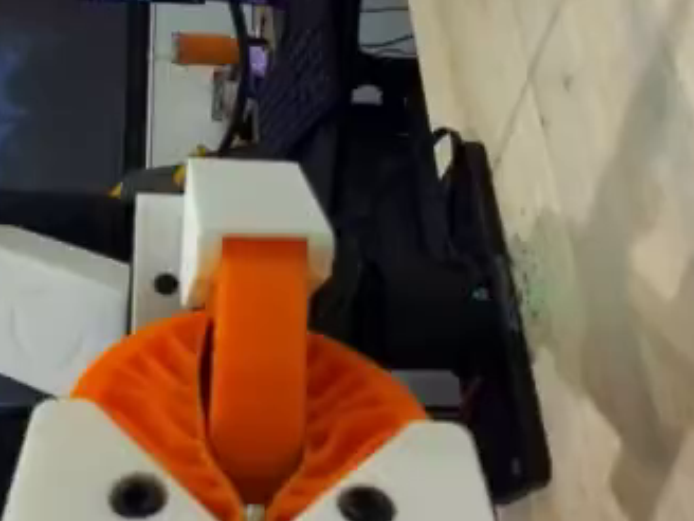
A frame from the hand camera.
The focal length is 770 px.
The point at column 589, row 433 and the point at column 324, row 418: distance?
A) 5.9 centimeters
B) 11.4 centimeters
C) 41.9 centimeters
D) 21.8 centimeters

D

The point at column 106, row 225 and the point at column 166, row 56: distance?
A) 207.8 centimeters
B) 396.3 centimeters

A

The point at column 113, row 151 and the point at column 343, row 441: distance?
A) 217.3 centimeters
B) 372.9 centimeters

A

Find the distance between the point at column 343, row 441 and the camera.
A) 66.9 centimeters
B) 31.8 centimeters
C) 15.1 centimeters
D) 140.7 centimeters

C

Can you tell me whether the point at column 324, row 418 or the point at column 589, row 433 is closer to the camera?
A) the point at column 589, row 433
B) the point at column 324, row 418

B

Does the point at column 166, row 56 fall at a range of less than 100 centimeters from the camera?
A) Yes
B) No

B

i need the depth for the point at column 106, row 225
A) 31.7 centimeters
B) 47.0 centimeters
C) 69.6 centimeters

A

